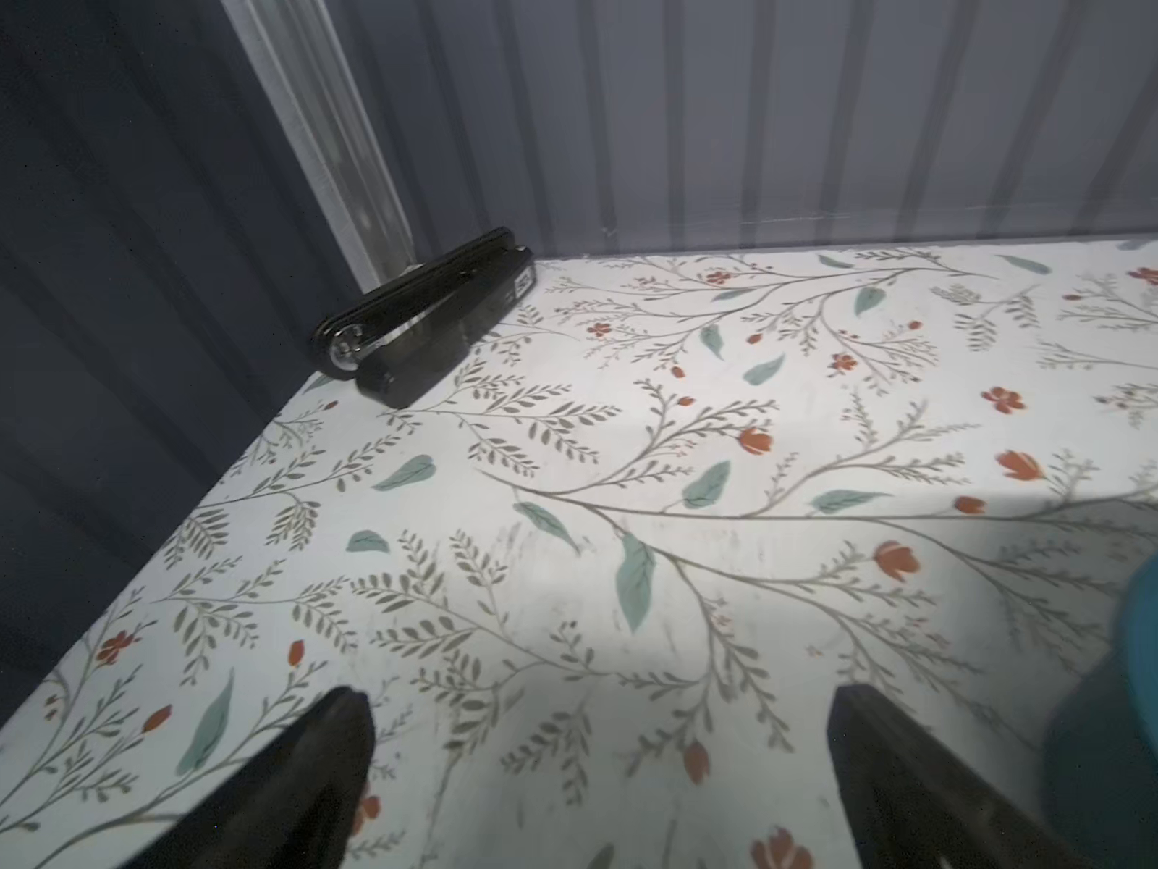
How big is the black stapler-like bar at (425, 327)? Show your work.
Physical size ≈ 14.4 cm
Edges: (339, 378), (531, 266)
Size in pixels = √((531 - 339)² + (378 - 266)²) = 222 px
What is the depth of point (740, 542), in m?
0.199
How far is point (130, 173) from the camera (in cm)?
27.1
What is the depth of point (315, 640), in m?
0.195
